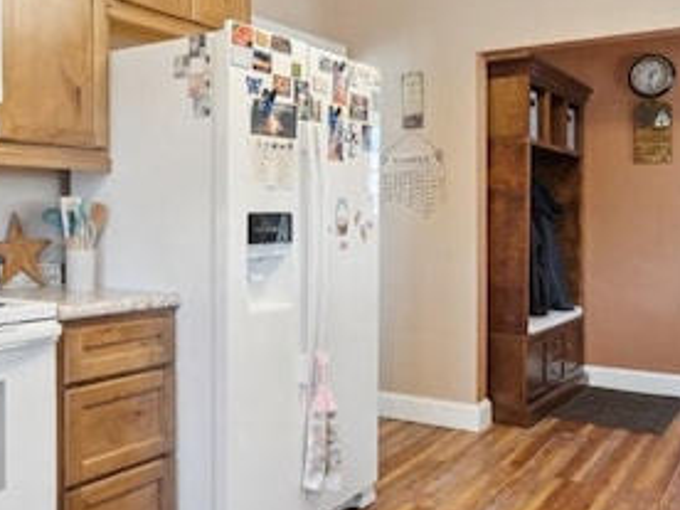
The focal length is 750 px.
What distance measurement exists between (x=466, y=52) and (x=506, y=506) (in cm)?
228

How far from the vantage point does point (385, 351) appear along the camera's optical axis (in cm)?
429

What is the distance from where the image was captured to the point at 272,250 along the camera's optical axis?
2519 mm

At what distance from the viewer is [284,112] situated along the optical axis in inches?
96.8

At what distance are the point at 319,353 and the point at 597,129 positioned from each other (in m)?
3.33

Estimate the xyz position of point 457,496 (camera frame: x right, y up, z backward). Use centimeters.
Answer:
(48, -99, -313)

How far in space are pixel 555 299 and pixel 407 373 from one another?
1.29 meters

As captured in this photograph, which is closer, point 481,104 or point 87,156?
point 87,156

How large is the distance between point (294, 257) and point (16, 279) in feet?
3.15

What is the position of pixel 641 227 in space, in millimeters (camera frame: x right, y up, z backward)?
(1997, 182, -5000)

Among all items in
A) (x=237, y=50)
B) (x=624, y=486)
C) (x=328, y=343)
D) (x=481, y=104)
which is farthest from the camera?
(x=481, y=104)

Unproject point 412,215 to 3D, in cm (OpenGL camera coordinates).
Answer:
(40, 22, -418)

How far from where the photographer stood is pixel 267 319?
244 centimetres

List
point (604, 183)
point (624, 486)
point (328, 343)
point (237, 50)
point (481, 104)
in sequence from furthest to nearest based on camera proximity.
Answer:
1. point (604, 183)
2. point (481, 104)
3. point (624, 486)
4. point (328, 343)
5. point (237, 50)

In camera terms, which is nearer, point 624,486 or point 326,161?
point 326,161

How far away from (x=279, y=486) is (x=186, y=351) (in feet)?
1.82

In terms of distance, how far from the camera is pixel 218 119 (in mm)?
2279

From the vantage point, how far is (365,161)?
9.44ft

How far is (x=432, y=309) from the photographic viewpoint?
163 inches

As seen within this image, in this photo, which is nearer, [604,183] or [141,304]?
[141,304]

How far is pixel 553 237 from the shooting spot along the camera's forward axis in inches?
196

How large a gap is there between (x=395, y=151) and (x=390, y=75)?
1.42 ft

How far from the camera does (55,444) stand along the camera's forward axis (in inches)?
80.2
